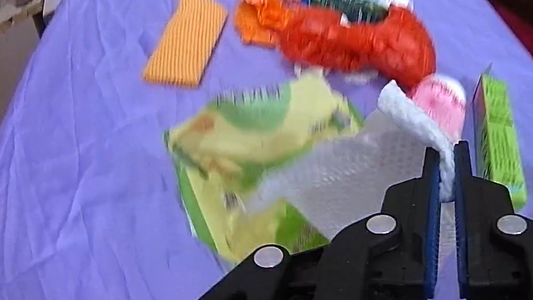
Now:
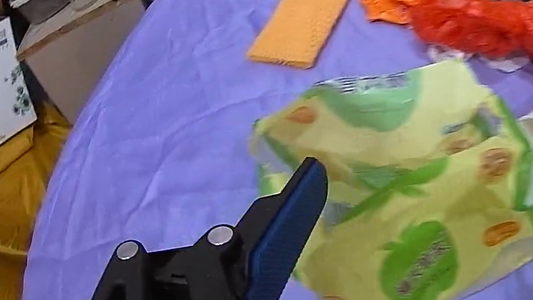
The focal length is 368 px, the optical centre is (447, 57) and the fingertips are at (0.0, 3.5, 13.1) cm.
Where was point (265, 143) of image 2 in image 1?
[174, 151]
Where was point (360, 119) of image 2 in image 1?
[247, 124]
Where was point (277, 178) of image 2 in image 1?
[191, 180]
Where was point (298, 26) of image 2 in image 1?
[184, 49]
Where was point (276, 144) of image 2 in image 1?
[183, 151]
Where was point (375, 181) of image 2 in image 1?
[260, 175]
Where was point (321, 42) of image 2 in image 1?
[204, 63]
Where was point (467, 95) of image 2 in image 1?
[327, 102]
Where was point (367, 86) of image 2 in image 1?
[251, 97]
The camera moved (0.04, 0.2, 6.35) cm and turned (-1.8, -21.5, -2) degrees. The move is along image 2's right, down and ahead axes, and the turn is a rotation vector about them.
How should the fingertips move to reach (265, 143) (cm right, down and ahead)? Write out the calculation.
Match in image 1: (174, 151)
Lens distortion: too large to triangulate
Depth by eye ≈ 14.9 cm
Right of the camera ≈ -8.2 cm
Down from the camera ≈ 3.9 cm
From the fingertips = (right, down, depth) - fingertips = (-8.2, 3.9, 14.9) - (0.0, 3.5, 13.1) = (-8.2, 0.4, 1.8) cm
Between the fingers? no
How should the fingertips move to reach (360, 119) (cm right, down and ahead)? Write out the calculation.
Match in image 1: (247, 124)
Lens distortion: too large to triangulate
Depth by eye ≈ 16.5 cm
Right of the camera ≈ -4.0 cm
Down from the camera ≈ 2.9 cm
From the fingertips = (right, down, depth) - fingertips = (-4.0, 2.9, 16.5) - (0.0, 3.5, 13.1) = (-4.0, -0.6, 3.4) cm
Between the fingers? no
